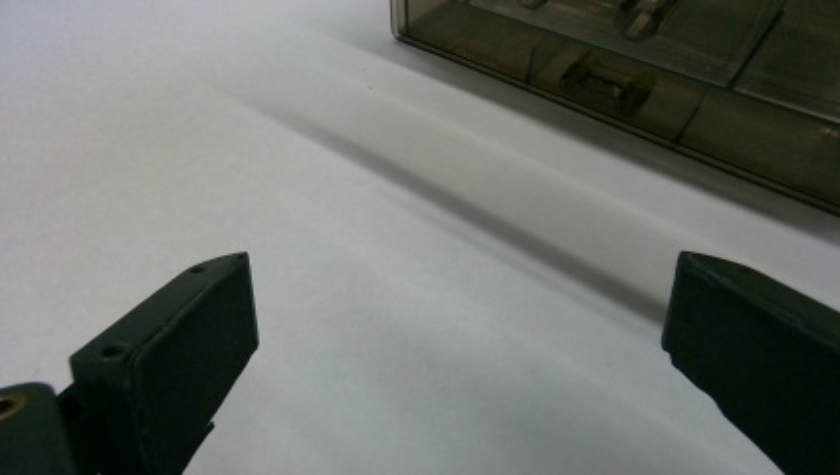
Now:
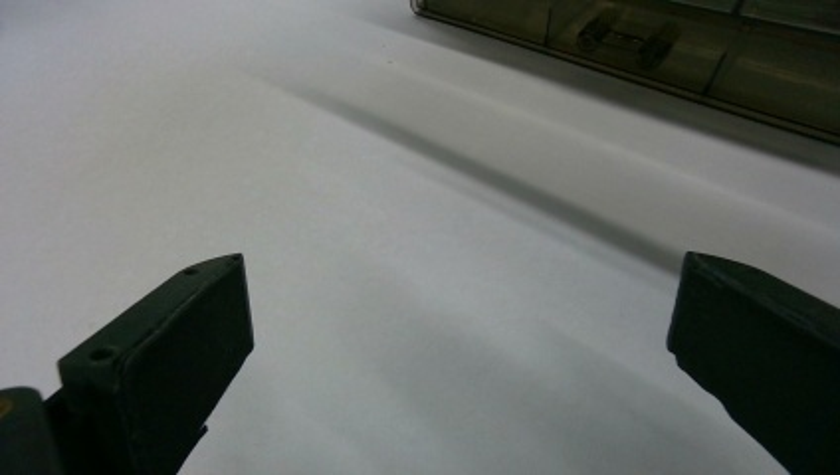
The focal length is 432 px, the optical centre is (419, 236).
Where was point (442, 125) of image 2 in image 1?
[426, 158]
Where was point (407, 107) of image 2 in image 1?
[389, 137]
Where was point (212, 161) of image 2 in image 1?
[180, 185]
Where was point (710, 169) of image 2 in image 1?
[684, 216]
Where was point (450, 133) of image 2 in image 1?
[434, 167]
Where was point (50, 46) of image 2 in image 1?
out of view
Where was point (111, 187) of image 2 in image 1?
[61, 209]
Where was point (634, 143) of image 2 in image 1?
[614, 186]
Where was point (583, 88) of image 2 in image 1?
[563, 127]
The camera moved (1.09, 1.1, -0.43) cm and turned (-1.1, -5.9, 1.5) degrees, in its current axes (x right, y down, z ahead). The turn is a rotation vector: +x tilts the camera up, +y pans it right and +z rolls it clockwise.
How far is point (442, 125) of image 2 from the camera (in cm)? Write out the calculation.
In image 1: (426, 158)
Lens distortion: small
With the camera's turn undone = (426, 158) rotated by (1.1, 5.9, -1.5) degrees = (469, 148)
Parallax in x = 469 - 442 = 27 px
Pixels from centre = 469 - 419 = 50 px
Depth = (focal length · move right - pixels from centre · move ahead) / parallax = (432 · 1.09 - 50 · (-0.43)) / 27 = (470.88 - (-21.5)) / 27 = 492.38 / 27 = 18.2 cm
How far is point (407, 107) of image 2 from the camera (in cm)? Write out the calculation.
In image 1: (389, 137)
Lens distortion: small
With the camera's turn undone = (389, 137) rotated by (1.1, 5.9, -1.5) degrees = (431, 129)
Parallax in x = 431 - 407 = 24 px
Pixels from centre = 431 - 419 = 12 px
Depth = (focal length · move right - pixels from centre · move ahead) / parallax = (432 · 1.09 - 12 · (-0.43)) / 24 = (470.88 - (-5.16)) / 24 = 476.04 / 24 = 19.8 cm
